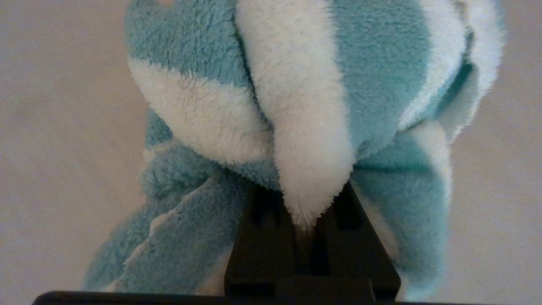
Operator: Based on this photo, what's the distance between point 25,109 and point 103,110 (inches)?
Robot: About 3.0 in.
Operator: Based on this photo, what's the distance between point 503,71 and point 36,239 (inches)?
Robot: About 14.9 in.
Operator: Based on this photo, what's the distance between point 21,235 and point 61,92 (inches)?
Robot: About 4.9 in.
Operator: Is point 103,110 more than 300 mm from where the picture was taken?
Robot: No.
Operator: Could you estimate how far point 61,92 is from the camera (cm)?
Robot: About 24.7 cm.
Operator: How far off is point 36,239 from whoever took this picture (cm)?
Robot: About 20.6 cm.
